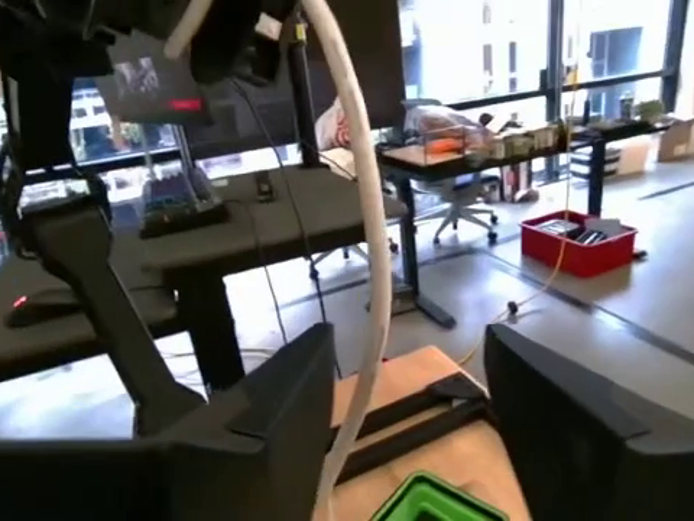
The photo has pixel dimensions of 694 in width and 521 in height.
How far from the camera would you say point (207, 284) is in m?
0.768

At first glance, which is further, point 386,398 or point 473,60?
point 473,60

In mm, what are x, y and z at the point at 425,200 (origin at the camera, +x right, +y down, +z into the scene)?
(611, -462, 3573)

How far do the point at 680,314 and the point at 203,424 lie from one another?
260.4 centimetres

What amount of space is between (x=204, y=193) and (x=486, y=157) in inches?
59.09

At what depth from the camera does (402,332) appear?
2.329 m

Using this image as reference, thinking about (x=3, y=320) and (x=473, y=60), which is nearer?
(x=3, y=320)

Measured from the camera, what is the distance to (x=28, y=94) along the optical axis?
0.368m

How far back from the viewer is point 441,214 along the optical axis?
344.3 cm

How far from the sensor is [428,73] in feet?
11.843

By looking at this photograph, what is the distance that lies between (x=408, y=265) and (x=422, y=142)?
66.6cm

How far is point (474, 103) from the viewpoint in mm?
3816

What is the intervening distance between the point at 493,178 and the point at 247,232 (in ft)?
10.958

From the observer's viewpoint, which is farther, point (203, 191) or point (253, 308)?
point (253, 308)

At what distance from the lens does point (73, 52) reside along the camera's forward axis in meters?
0.313

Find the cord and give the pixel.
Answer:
[378, 290]

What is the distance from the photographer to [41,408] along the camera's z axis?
6.764ft

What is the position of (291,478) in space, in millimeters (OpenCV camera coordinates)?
(-8, 32, 69)
